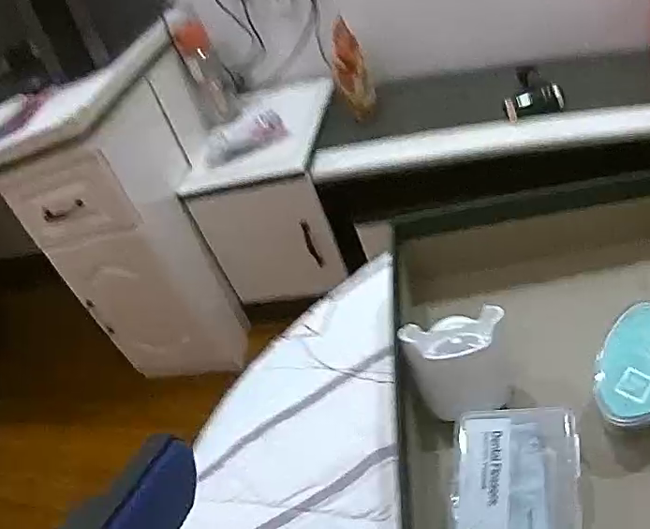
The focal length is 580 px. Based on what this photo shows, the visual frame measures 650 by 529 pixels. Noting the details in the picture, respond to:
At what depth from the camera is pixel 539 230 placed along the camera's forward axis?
0.36 meters

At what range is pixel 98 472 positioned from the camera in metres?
1.30

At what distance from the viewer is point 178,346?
1.36 m

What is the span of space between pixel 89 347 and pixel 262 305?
62.7 centimetres

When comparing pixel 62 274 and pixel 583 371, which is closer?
pixel 583 371

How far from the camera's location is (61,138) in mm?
964

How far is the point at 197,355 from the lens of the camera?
4.493 ft

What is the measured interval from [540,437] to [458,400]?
0.167ft

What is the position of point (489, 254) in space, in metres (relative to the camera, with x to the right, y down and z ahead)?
(0.109, -0.007, 0.375)

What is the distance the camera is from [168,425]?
1343 millimetres

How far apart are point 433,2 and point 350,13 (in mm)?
194

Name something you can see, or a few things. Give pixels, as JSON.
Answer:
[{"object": "clear plastic case", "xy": [514, 489]}]

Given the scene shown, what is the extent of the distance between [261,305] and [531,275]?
112.7 cm

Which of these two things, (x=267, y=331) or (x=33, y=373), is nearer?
(x=267, y=331)

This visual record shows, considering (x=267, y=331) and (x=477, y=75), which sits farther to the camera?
(x=267, y=331)

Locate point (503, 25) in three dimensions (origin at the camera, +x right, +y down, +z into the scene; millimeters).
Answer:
(400, -562, 1223)

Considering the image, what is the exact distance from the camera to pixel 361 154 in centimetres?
115.1

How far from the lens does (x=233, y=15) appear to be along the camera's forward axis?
1.31 meters
